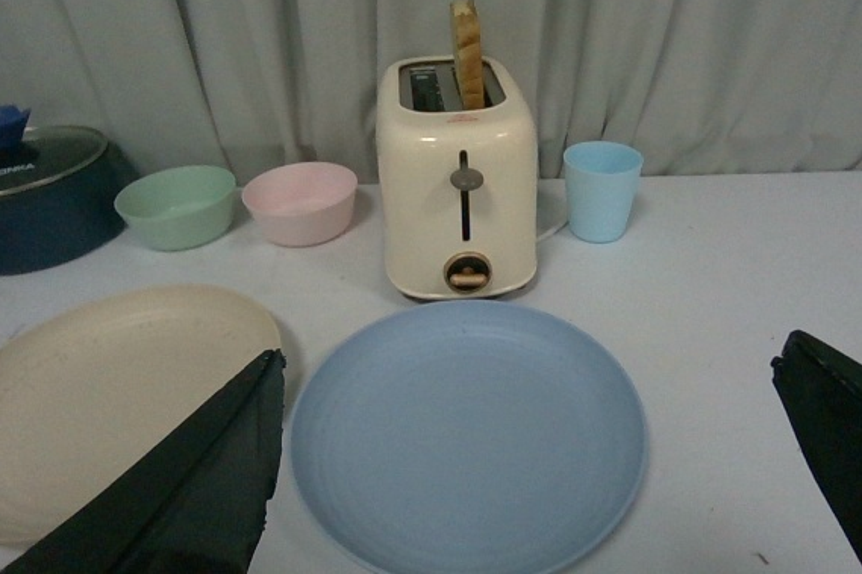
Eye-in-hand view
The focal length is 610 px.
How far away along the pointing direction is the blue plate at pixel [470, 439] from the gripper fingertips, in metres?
0.191
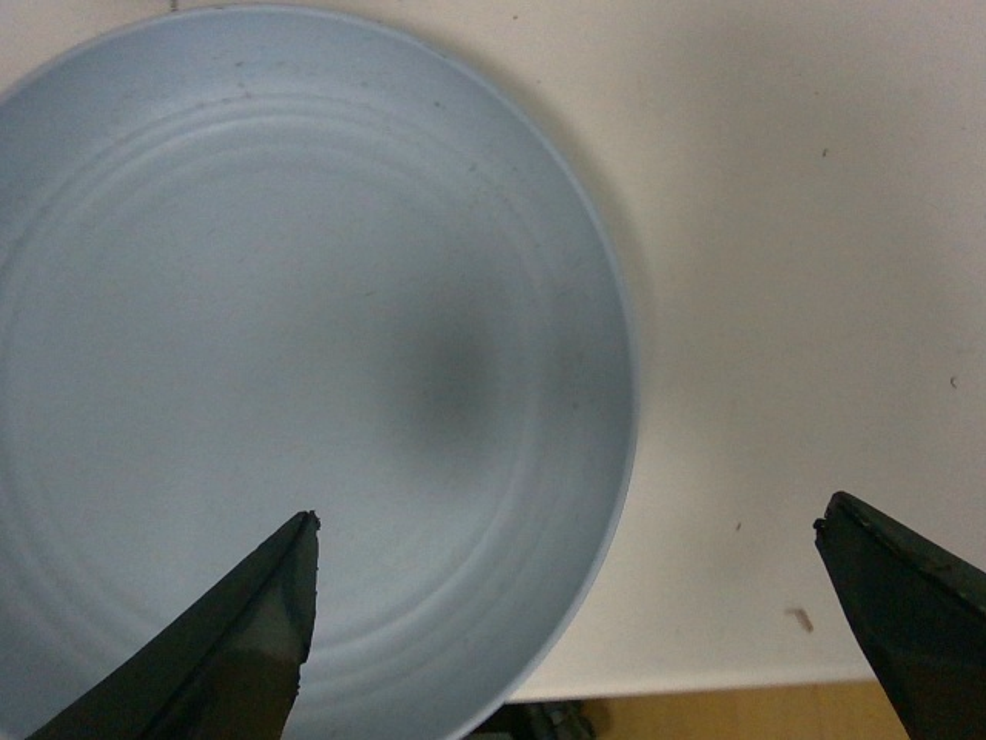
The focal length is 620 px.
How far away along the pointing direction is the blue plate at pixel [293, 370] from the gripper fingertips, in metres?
0.095
